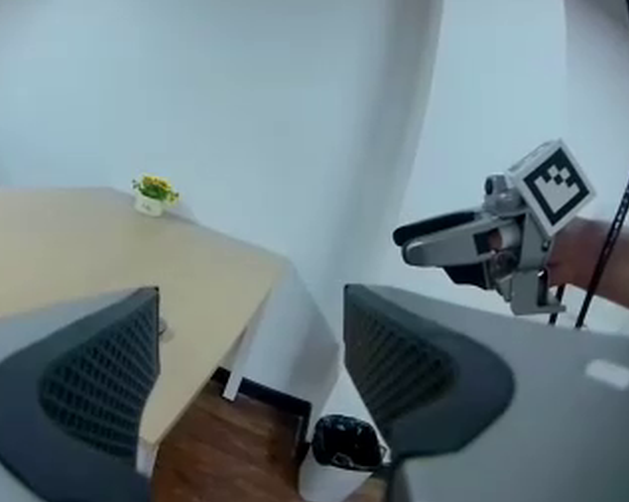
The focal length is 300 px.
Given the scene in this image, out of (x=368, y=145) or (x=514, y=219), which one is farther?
(x=368, y=145)

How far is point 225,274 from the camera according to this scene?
941 millimetres

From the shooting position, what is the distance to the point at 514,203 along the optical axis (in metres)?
0.279

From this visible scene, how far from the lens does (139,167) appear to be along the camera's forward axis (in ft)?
4.326

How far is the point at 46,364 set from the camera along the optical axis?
49 mm

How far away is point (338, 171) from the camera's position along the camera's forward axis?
1.248m

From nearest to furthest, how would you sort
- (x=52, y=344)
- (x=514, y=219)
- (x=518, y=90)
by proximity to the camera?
(x=52, y=344) < (x=514, y=219) < (x=518, y=90)

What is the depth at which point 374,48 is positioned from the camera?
1.108 m

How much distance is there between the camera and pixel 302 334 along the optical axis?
1431 mm

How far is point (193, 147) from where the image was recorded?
1.270m

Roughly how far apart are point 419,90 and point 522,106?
42.2 cm

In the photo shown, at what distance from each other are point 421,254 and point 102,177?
1.687 m

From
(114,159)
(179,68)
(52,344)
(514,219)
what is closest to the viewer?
(52,344)

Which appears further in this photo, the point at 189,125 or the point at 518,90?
the point at 189,125

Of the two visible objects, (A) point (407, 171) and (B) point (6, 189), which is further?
(A) point (407, 171)

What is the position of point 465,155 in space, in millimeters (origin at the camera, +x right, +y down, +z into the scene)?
(561, -314, 1029)

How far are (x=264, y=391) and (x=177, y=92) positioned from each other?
1.518 m

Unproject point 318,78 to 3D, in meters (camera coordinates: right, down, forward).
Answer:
(0.039, -0.737, 1.155)

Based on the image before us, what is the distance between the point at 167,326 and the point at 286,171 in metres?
0.860

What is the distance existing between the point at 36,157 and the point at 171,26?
4.190ft

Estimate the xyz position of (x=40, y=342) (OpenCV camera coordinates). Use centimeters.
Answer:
(-5.9, 2.6, 5.3)

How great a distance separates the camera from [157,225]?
111.4 centimetres

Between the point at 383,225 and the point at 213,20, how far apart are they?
1.281m
